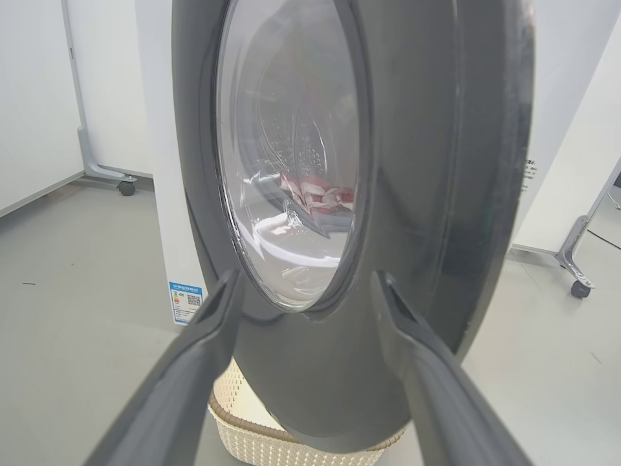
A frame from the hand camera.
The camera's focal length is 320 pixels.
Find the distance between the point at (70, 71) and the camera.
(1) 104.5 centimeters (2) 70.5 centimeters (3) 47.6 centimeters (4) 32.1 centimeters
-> 1
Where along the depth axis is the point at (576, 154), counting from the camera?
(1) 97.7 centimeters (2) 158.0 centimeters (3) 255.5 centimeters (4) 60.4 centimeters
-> 1
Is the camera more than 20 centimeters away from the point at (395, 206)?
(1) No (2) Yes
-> 1
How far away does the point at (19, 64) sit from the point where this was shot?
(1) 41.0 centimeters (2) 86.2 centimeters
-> 2
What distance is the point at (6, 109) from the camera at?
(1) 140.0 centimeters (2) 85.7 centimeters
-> 2
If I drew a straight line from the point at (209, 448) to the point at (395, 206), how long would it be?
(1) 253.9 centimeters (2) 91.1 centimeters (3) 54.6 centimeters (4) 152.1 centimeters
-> 3
